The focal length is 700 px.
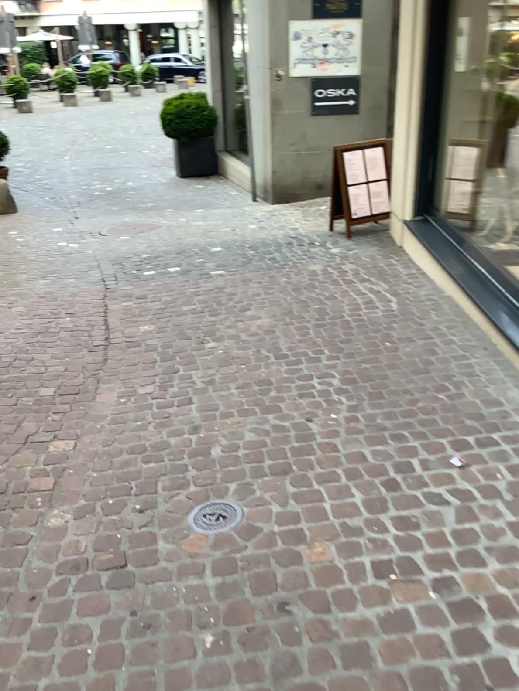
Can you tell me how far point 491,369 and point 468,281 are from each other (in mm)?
972

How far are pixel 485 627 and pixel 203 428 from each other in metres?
1.57

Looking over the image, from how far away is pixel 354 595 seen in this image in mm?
2117

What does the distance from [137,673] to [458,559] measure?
3.42 feet

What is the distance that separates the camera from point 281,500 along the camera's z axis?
2620 mm

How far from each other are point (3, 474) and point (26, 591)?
2.56ft

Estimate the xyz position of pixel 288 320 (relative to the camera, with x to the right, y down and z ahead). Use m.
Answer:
(0.19, -0.16, 4.47)

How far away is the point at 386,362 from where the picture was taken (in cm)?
372

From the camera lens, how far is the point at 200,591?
2178 mm

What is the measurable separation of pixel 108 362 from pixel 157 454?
1.14 meters

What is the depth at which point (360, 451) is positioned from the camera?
2.90 meters

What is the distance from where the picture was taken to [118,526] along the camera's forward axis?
253 cm

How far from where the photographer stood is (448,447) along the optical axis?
2.87m

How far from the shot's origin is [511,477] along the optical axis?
263cm

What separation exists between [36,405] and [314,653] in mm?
2102

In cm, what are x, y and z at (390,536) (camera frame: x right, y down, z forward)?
(44, 65, 237)

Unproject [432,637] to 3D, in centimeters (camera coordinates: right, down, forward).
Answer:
(48, 81, 194)

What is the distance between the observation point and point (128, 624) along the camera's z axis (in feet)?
6.77

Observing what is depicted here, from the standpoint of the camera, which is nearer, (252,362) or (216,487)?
(216,487)
